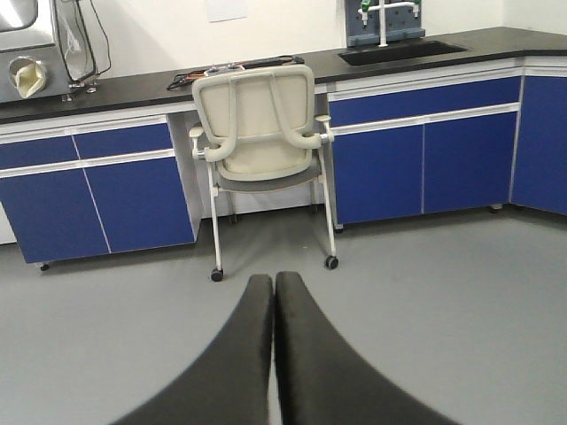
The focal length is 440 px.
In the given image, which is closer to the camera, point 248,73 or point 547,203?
point 248,73

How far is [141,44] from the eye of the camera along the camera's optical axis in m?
2.27

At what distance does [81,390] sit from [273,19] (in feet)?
6.04

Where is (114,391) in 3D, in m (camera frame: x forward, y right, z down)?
(1.385, -0.497, 0.622)

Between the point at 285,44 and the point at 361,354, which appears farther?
the point at 285,44

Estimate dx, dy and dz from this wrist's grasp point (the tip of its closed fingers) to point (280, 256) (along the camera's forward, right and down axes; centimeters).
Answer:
(183.7, 3.1, 25.1)

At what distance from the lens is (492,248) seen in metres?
1.82

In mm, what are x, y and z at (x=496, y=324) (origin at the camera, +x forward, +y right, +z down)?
(1445, 728, 428)

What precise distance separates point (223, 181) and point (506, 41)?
1368 millimetres

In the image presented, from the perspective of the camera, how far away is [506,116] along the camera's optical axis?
71.76 inches

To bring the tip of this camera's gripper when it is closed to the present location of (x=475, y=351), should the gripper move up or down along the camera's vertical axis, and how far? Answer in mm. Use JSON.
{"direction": "down", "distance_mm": 456}

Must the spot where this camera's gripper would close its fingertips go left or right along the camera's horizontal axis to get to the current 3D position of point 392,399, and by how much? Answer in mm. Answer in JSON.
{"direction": "right", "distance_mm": 17}

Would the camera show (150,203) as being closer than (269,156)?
No

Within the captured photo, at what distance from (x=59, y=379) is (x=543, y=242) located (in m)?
1.89

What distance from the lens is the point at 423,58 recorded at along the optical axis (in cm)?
178.7

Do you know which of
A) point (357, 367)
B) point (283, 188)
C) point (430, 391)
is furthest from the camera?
point (283, 188)

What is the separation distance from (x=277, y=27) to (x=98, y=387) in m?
1.81

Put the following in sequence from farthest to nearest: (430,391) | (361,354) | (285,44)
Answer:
(285,44) → (361,354) → (430,391)

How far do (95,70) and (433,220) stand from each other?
5.789ft

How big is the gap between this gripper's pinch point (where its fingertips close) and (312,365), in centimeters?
4.7

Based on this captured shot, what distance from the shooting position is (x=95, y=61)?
216.7 centimetres

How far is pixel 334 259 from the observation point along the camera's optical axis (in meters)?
1.81

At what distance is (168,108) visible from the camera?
1726mm

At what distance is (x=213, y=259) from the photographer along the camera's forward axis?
6.549ft

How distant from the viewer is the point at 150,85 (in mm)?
1979

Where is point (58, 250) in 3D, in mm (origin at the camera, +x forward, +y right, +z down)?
(1966, -958, 252)

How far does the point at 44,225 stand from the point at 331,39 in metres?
1.66
